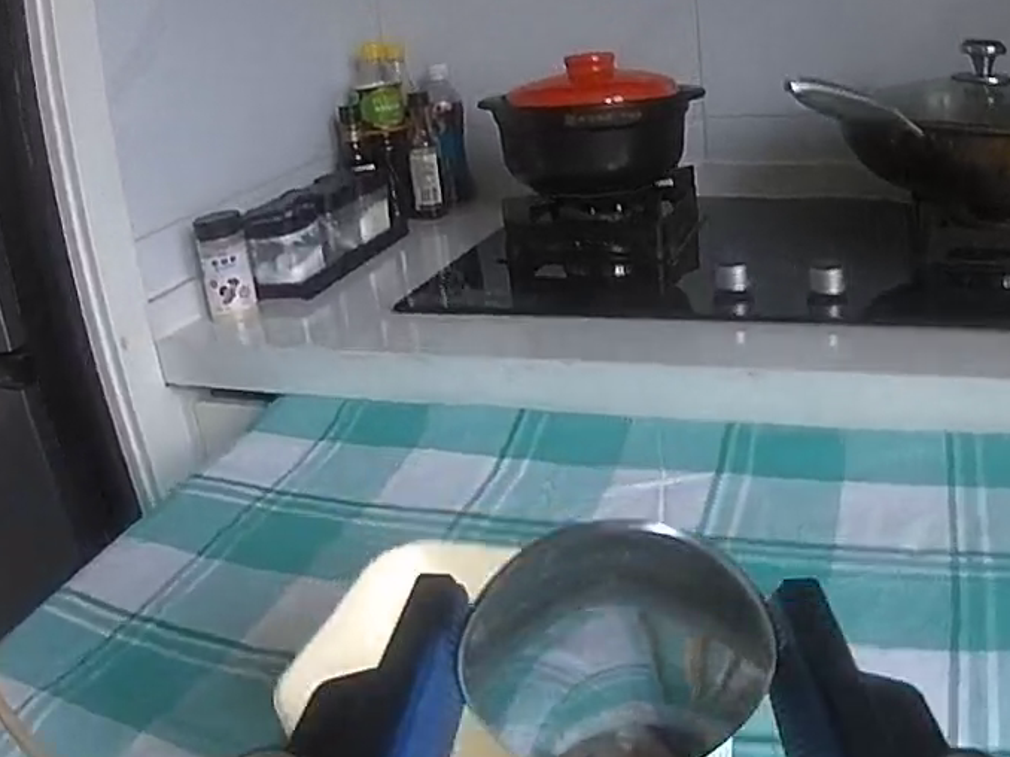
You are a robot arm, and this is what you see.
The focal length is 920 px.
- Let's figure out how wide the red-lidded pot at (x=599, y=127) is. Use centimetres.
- 22.1cm.
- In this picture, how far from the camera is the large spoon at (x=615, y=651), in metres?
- 0.119m.
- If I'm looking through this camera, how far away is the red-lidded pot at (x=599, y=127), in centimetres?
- 93.3cm.
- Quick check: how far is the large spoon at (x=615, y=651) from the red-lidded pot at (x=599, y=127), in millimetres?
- 859mm.
